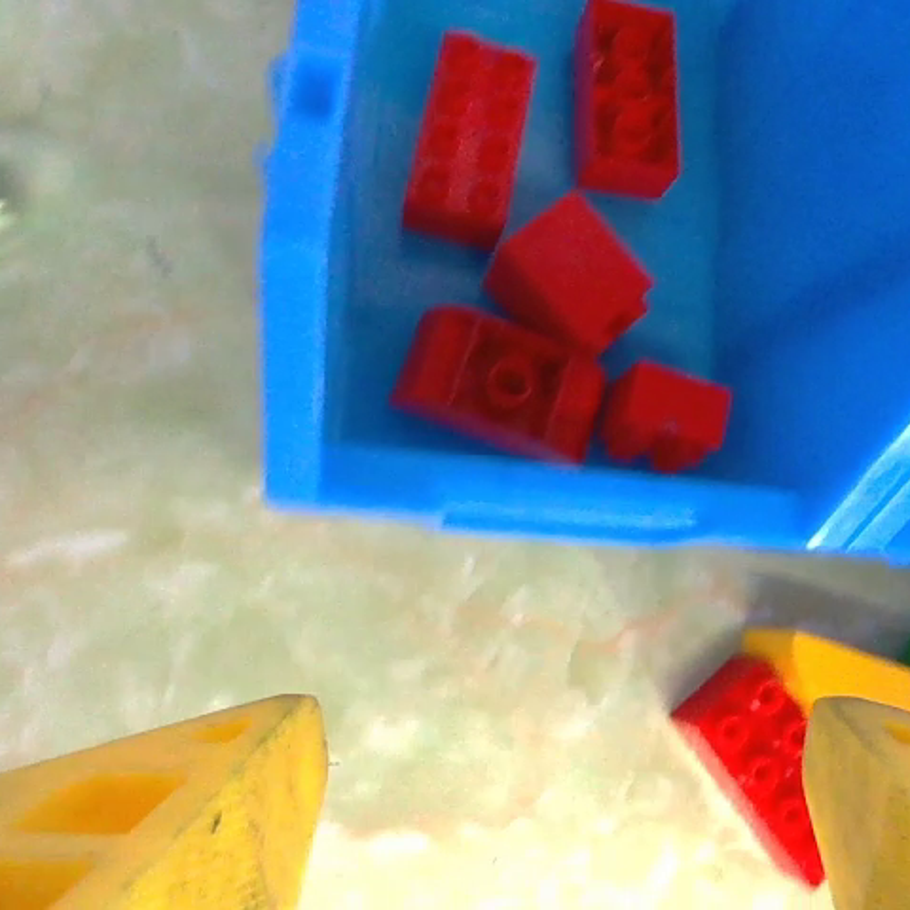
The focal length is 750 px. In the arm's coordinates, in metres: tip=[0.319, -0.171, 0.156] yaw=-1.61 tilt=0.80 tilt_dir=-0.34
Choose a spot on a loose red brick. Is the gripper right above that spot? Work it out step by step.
Loose red brick: at (764, 738)
Spot straight below the gripper: (429, 655)
Offset right in the picture ≈ 0.101 m
Offset up in the picture ≈ -0.024 m
Picture right, in the arm's axes = (cos(yaw), sin(yaw)) = (cos(-1.61), sin(-1.61)) = (-0.039, -0.999)
Picture up, in the arm's axes = (-sin(yaw), cos(yaw)) = (0.999, -0.039)
Move = offset right * picture right + offset up * picture up = 0.101 * (-0.039, -0.999) + (-0.024) * (0.999, -0.039) = (-0.028, -0.100) m
New position = tip + move = (0.319, -0.171) + (-0.028, -0.100) = (0.291, -0.271) m
Distance to move = sqrt((-0.028)^2 + (-0.100)^2) = 0.104 m
Lined up (within 0.02 m)? 0.104 >= 0.02, so no
